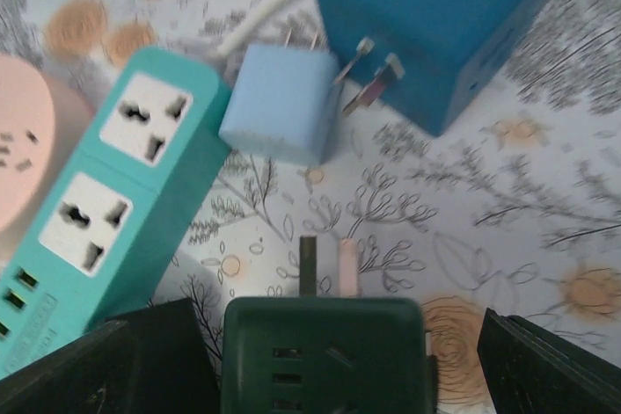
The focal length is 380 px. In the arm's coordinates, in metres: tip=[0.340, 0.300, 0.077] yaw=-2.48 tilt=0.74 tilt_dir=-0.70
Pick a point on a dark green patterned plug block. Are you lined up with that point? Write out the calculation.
Dark green patterned plug block: pixel (326, 354)
Spot straight below the gripper: (318, 339)
Gap right in the picture ≈ 0.002 m
Gap up in the picture ≈ -0.004 m
Picture right, in the arm's axes = (cos(yaw), sin(yaw)) = (cos(-2.48), sin(-2.48)) = (-0.789, -0.614)
Picture up, in the arm's axes = (-sin(yaw), cos(yaw)) = (0.614, -0.789)
Move = gap right × picture right + gap up × picture up = 0.002 × (-0.789, -0.614) + (-0.004) × (0.614, -0.789) = (-0.004, 0.002) m
Target = tip + move = (0.340, 0.300) + (-0.004, 0.002) = (0.336, 0.302) m
Length of the move = √((-0.004)² + 0.002²) = 0.004 m
Lined up (within 0.02 m)? 0.004 < 0.02, so yes
